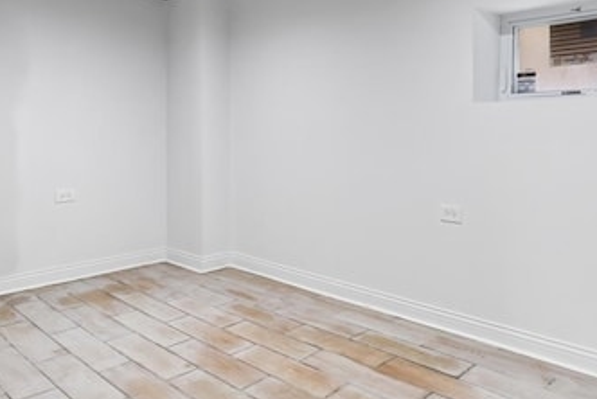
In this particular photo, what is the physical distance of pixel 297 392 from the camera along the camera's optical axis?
8.60ft

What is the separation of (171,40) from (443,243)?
127 inches

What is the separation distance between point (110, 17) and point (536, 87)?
364 cm

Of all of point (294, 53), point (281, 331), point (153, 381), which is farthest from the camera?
point (294, 53)

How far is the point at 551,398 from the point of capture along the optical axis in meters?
2.44

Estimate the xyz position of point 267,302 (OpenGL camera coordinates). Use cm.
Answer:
(-21, -72, -387)

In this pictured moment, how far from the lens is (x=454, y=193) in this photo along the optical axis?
310 centimetres

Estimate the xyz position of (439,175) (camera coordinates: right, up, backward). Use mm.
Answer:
(881, 159, -3157)

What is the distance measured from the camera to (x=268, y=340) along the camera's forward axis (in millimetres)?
3231

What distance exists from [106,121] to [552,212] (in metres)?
3.72

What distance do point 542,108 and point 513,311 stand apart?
1.14 meters

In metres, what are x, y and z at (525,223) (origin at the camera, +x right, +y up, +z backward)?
(1.25, -0.13, -2.79)

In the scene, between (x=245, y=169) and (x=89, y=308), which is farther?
(x=245, y=169)

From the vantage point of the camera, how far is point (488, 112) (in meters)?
2.87

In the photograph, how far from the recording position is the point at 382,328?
11.0 ft

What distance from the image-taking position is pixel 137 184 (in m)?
4.94

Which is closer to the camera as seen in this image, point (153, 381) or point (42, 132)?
point (153, 381)

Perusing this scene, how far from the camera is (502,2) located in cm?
275

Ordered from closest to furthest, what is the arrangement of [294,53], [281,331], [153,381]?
[153,381] → [281,331] → [294,53]

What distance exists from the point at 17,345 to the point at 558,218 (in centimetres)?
313

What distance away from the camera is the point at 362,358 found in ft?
9.64

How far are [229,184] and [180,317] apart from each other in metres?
1.45

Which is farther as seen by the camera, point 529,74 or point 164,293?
point 164,293
